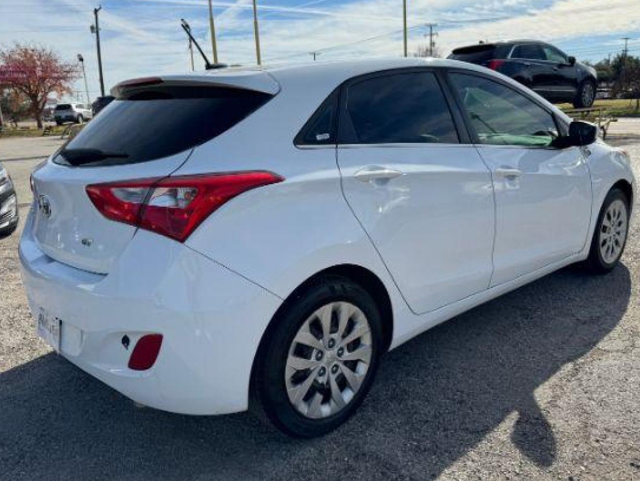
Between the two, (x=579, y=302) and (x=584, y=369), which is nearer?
(x=584, y=369)

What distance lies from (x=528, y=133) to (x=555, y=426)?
1.90 metres

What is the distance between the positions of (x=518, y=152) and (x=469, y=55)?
9185mm

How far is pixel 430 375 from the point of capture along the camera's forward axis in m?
3.21

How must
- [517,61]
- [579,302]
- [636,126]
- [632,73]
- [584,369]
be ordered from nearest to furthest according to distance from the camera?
[584,369], [579,302], [517,61], [636,126], [632,73]

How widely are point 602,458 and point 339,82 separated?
6.58 ft

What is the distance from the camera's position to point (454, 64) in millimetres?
3373

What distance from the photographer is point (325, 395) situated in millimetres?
2677

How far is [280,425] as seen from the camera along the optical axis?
2.53m

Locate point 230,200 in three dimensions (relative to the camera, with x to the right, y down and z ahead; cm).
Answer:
(-34, -15, 223)

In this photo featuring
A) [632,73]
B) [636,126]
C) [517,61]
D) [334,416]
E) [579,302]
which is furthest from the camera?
[632,73]

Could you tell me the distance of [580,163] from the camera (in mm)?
3997

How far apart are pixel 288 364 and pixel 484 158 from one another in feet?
5.36

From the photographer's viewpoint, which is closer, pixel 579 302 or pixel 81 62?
pixel 579 302

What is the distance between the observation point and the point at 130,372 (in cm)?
228

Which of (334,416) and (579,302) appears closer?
(334,416)

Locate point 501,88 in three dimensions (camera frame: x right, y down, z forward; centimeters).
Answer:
(115, -96, 365)

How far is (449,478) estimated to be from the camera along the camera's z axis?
2372mm

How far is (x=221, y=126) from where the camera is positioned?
2.38 metres

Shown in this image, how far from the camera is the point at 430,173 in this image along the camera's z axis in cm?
290

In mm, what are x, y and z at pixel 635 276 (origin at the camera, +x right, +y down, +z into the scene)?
(2506, 287, 4614)

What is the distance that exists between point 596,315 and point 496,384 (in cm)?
126

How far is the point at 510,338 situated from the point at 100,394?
2.41 m
